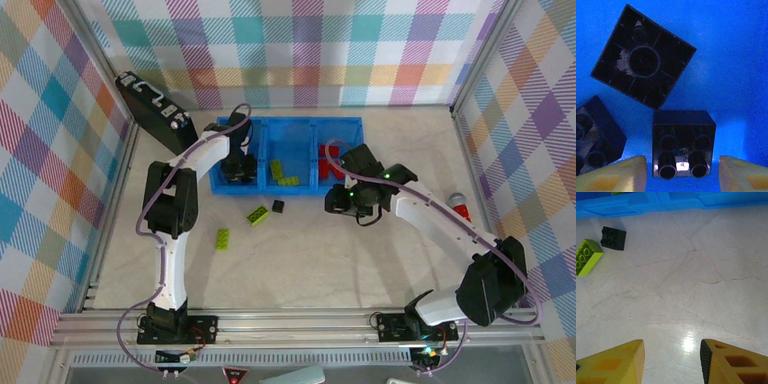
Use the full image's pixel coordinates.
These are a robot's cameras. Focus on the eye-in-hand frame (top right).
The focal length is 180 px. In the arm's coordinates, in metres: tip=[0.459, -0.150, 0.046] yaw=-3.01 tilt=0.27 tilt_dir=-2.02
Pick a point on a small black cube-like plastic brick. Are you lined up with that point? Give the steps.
Small black cube-like plastic brick: pixel (683, 142)
Going straight down, the gripper lands at: (682, 164)
Error right in the picture ≈ 0.001 m
Error up in the picture ≈ 0.012 m
Picture right, in the arm's axes = (cos(yaw), sin(yaw)) = (cos(-3.01), sin(-3.01)) = (-0.991, -0.131)
Picture up, in the arm's axes = (-sin(yaw), cos(yaw)) = (0.131, -0.991)
Move = error right × picture right + error up × picture up = 0.001 × (-0.991, -0.131) + 0.012 × (0.131, -0.991) = (0.001, -0.012) m
New position = tip + move = (0.459, -0.150) + (0.001, -0.012) = (0.460, -0.162) m
Distance to move = √(0.001² + (-0.012)²) = 0.012 m
Lined up (within 0.02 m)? 0.012 < 0.02, so yes
